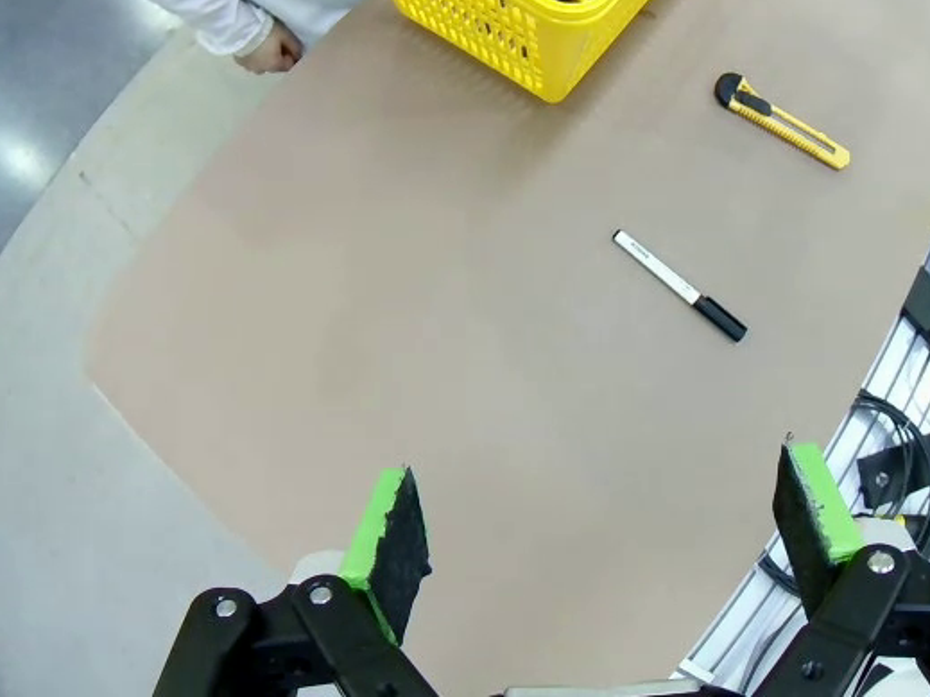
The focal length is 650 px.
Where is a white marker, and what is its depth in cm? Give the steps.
Position in the image: (733, 328)
Edges: (616, 231), (742, 335)
Apparent span = sqrt((742 - 616)^2 + (335 - 231)^2) = 163 px
True span: about 13.6 cm
Depth = focal length * true span / apparent span = 650 * 13.6 / 163 = 54.2 cm
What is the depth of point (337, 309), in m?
0.516
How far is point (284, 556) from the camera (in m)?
0.463
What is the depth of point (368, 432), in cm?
49.3
